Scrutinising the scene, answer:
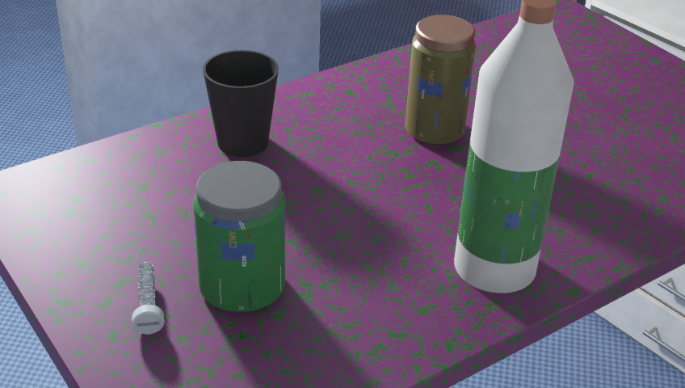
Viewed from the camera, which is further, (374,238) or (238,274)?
(374,238)

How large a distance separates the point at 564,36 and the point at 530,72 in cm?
63.8

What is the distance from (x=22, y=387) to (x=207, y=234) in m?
1.38

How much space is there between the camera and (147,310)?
0.96m

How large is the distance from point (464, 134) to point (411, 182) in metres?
0.13

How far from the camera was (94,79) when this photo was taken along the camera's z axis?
2.47m

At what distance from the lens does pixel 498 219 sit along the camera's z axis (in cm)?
98.9

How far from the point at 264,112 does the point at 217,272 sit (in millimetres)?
279

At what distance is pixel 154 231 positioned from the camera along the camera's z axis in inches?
43.50

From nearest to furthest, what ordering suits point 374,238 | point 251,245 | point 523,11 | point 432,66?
point 523,11 → point 251,245 → point 374,238 → point 432,66

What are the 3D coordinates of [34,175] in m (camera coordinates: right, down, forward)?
(-0.362, -0.021, 1.179)

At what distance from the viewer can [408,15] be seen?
361.4cm

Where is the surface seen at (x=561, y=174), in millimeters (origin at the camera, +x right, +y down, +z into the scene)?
(266, -24, 1220)

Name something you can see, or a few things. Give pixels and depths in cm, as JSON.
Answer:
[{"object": "jar", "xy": [440, 79], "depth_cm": 119.7}]

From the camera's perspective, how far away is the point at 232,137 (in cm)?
120.5

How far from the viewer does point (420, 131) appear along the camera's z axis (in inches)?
49.16

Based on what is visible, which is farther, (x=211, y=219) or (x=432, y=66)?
(x=432, y=66)

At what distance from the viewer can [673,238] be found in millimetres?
1128
